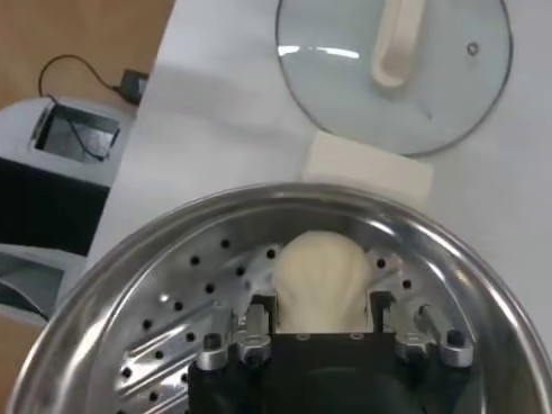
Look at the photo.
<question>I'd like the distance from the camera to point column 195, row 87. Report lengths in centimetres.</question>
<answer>43.2 cm.</answer>
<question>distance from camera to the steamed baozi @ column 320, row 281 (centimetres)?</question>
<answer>22.5 cm.</answer>
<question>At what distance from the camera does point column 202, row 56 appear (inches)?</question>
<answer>17.2 in.</answer>
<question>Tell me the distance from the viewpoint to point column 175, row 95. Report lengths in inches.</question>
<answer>17.1 in.</answer>
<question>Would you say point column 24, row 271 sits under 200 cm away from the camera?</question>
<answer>Yes.</answer>
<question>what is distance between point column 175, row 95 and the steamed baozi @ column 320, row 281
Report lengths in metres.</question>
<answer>0.305 m.</answer>
